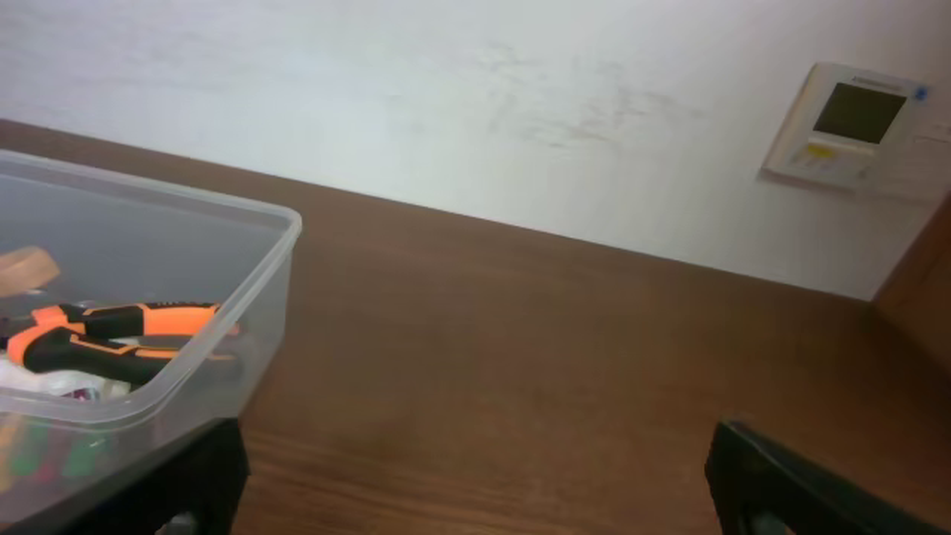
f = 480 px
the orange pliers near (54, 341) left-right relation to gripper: left
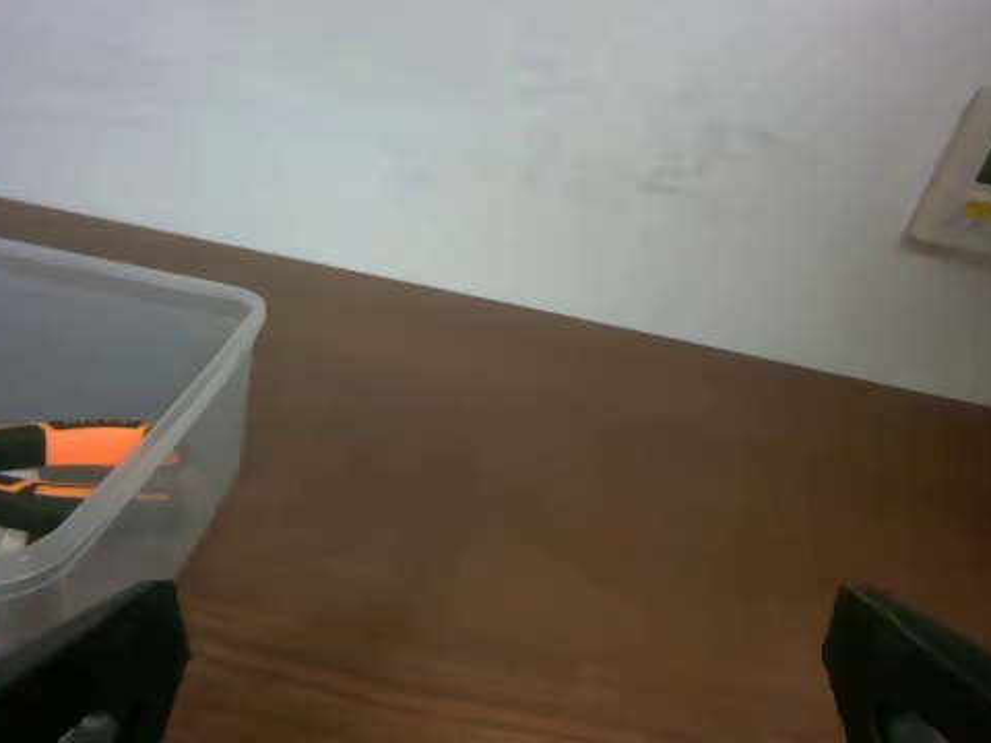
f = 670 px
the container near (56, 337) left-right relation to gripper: left
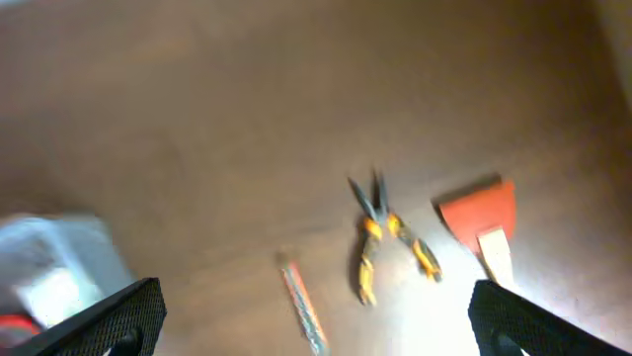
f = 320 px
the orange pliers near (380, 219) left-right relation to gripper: right
